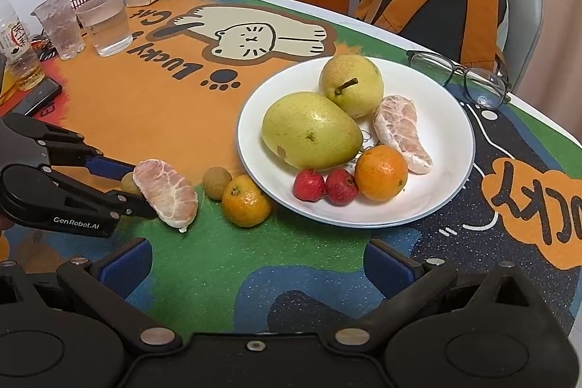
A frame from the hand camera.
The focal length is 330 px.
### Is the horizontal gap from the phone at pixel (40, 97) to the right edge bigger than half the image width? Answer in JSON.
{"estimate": "yes"}

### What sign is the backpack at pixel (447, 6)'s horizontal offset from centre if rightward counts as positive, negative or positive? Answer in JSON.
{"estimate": "positive"}

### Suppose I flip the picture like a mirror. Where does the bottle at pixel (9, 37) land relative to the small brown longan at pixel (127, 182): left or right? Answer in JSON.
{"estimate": "right"}

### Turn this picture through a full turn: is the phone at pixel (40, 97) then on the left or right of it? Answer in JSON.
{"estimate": "left"}

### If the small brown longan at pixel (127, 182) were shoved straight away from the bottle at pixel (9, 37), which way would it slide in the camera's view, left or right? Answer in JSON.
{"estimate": "right"}

